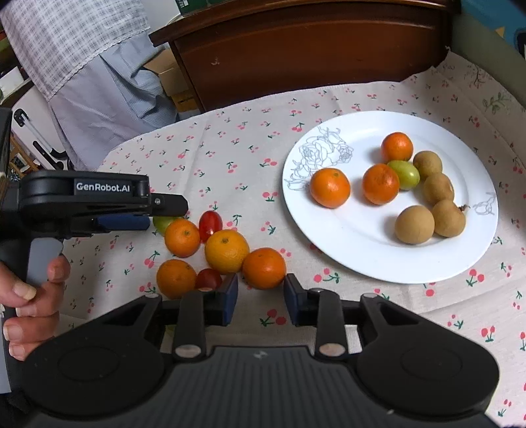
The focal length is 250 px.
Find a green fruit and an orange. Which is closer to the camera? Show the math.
Green fruit: at (161, 225), depth ≈ 21.5 cm
Orange: at (263, 268), depth ≈ 15.4 cm
Compare the depths: 15.4 < 21.5
Closer: orange
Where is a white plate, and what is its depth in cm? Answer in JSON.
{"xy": [361, 237], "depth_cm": 16.8}
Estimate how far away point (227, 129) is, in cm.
31.3
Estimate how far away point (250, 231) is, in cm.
20.8
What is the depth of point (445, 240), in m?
0.144
